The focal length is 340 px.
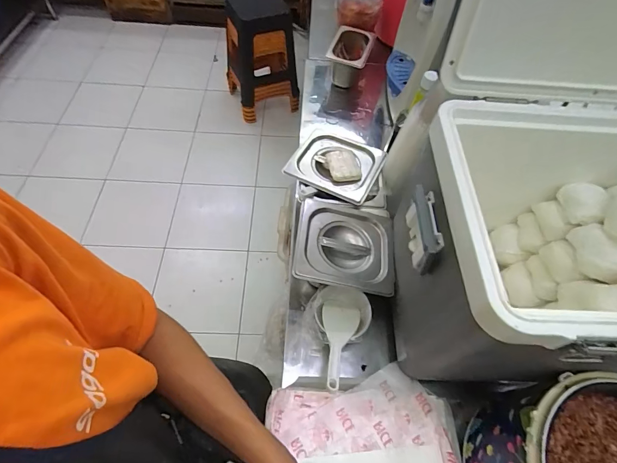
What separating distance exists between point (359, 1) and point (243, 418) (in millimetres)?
1132

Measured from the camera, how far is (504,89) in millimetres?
460

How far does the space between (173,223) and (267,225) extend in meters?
0.508

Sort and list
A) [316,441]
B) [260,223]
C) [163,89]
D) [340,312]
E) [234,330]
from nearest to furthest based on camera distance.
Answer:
[316,441] < [340,312] < [234,330] < [260,223] < [163,89]

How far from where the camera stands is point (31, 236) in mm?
239

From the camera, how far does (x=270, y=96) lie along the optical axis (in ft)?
7.273

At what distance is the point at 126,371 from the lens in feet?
0.866

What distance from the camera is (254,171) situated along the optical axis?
6.653 feet

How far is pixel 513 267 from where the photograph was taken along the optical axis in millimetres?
622

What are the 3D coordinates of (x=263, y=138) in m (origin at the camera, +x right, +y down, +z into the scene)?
(-0.290, -0.596, 2.176)

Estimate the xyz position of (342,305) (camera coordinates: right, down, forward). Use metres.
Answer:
(0.063, 0.140, 0.647)

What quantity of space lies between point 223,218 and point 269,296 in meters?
0.558

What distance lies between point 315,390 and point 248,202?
4.747 ft

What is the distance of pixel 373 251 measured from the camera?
2.030ft

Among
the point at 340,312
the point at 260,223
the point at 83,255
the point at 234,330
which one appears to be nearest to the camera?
the point at 83,255

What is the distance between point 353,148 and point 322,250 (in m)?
0.272

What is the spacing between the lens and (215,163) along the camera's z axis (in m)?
2.107

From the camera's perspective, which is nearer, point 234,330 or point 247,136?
point 234,330

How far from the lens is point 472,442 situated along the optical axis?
0.523m

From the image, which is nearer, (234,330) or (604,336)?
(604,336)

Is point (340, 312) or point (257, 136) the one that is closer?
point (340, 312)

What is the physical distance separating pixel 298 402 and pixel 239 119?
2036mm

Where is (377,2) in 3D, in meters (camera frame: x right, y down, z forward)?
(0.204, -0.679, 1.012)
